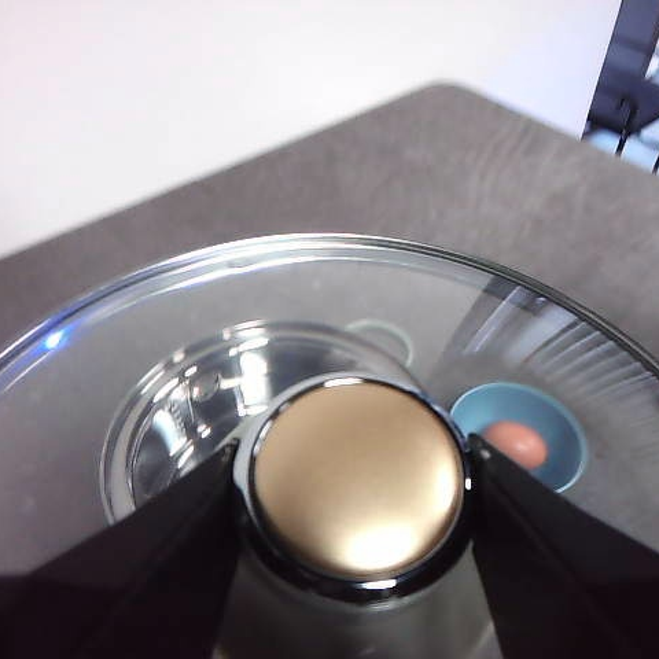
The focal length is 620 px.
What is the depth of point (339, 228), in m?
0.843
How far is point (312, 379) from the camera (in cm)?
11.9
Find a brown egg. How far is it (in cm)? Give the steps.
Pixel: (515, 442)
Endpoints: (492, 424), (545, 460)
Apparent size = sqrt((545 - 492)**2 + (460 - 424)**2) = 64 px
True size ~ 5.6 cm
Distance = focal length * true size / apparent size = 620 * 5.6 / 64 = 54.2 cm
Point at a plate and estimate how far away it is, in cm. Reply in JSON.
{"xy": [551, 426], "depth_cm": 57.4}
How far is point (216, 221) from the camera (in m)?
0.847
